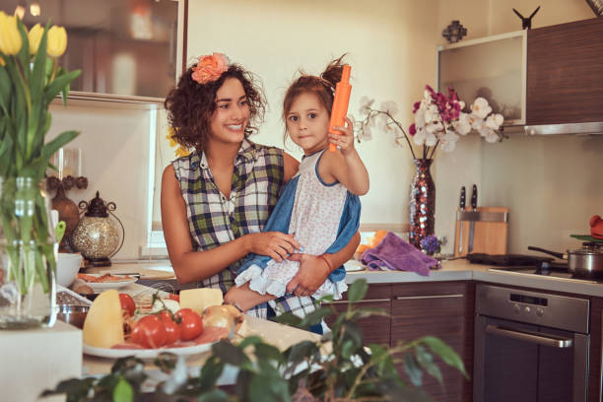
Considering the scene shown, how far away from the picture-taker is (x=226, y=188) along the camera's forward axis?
1.95 m

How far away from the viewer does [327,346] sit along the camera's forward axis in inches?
47.3

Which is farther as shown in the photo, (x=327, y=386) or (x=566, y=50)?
(x=566, y=50)

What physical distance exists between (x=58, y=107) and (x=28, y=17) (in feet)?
1.69

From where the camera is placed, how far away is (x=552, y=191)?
136 inches

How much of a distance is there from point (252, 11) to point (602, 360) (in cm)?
219

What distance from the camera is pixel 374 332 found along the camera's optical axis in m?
2.85

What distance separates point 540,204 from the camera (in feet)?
11.5

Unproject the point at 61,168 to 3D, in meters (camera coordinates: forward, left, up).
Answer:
(3.02, 1.06, 0.14)

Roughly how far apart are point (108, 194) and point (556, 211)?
2.17 meters

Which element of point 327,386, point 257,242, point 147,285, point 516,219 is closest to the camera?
point 327,386

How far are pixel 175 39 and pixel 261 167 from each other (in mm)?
1106

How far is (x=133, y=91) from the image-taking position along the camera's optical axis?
2.75 m

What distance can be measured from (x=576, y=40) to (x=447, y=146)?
72cm

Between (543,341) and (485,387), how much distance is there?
43 cm

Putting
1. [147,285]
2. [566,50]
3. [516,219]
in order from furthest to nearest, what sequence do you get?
[516,219], [566,50], [147,285]

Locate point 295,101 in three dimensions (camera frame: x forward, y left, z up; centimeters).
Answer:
(198, 2, 29)

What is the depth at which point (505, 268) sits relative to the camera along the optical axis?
306 cm

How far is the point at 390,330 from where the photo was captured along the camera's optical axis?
9.45 feet

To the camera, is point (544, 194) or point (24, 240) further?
point (544, 194)

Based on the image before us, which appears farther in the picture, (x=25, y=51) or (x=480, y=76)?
(x=480, y=76)

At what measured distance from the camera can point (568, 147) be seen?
3.38 metres

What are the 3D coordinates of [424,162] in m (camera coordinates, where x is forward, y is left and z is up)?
(3.37, -0.60, 0.19)
